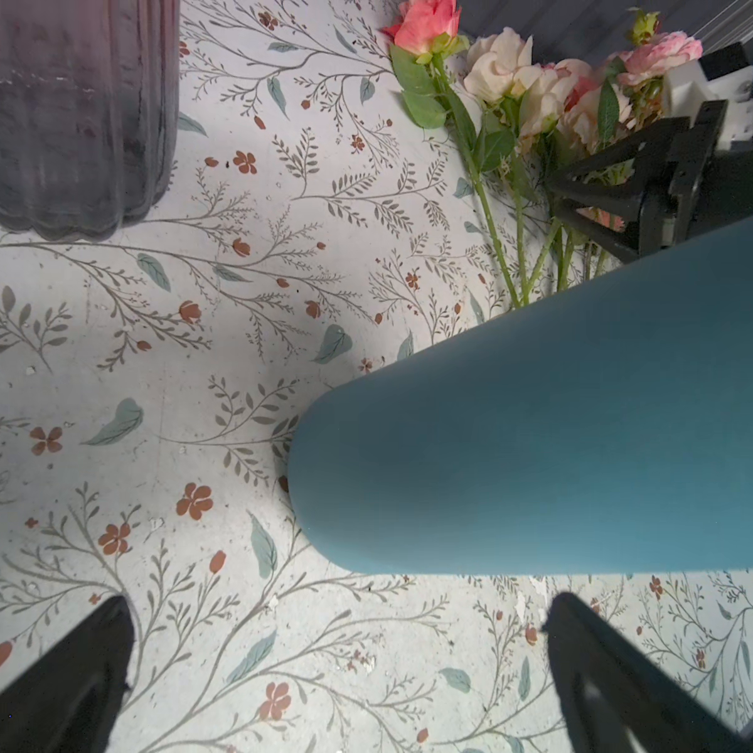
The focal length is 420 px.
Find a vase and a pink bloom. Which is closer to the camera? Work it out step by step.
Vase: at (35, 90), depth ≈ 13.7 cm
Pink bloom: at (411, 35), depth ≈ 38.1 cm
Compare the depths: 13.7 < 38.1
Closer to the camera: vase
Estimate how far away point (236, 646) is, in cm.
19.6
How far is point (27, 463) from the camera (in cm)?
17.4
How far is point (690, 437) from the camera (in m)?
0.085
